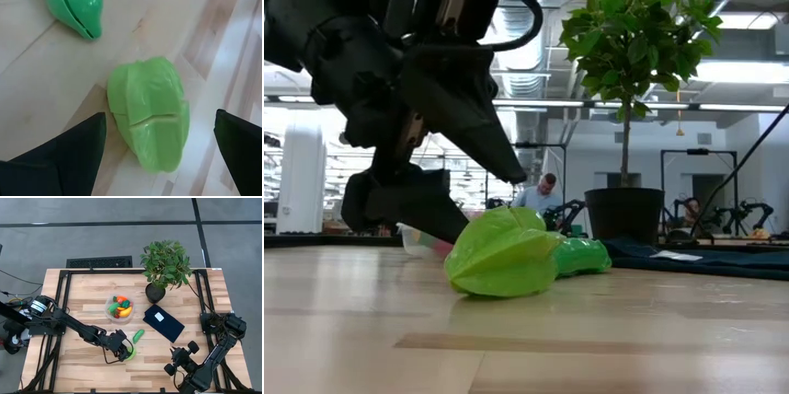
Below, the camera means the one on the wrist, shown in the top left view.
Left/right offset of the light green pepper seen at column 151, row 120 with respect to the end effector?
0.004 m left
